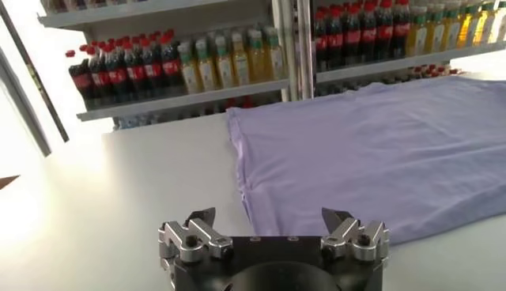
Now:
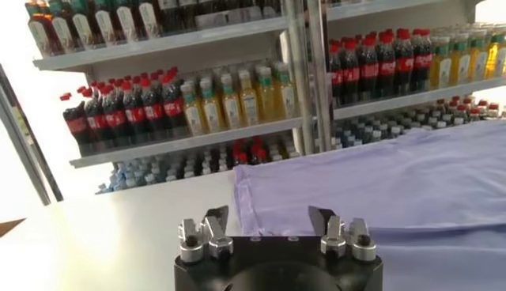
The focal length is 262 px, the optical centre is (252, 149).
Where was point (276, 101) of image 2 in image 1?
[265, 63]
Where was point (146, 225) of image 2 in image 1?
[158, 146]
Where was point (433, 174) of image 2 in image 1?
[375, 113]
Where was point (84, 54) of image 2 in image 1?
[85, 12]
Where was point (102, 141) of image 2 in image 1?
[105, 96]
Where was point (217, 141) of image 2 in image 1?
[211, 99]
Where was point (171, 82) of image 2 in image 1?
[168, 43]
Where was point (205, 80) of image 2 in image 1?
[200, 41]
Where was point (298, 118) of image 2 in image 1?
[285, 79]
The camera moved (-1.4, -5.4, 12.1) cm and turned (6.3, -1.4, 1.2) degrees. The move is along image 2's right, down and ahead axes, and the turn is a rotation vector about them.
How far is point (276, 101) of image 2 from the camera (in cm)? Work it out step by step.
Match in image 1: (265, 63)
Lens distortion: small
Without the rotation = (265, 63) rotated by (-6.3, 1.4, -1.2) degrees = (270, 94)
Parallax in y = 94 − 101 = -7 px, too small to triangulate
Estimated depth ≈ 99.5 cm
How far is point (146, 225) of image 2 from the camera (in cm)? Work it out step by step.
Match in image 1: (158, 146)
Lens distortion: small
Without the rotation = (158, 146) rotated by (-6.3, 1.4, -1.2) degrees = (165, 177)
Parallax in y = 177 − 225 = -48 px
Pixels from centre = 177 − 149 = 28 px
Depth = (focal length × move down − pixels from centre × move ahead) ÷ parallax = (262 × (-5.4) − 28 × 12.1) ÷ (-48) = (-1414.8 − 338.8) ÷ (-48) = -1753.6 ÷ (-48) = 36.5 cm
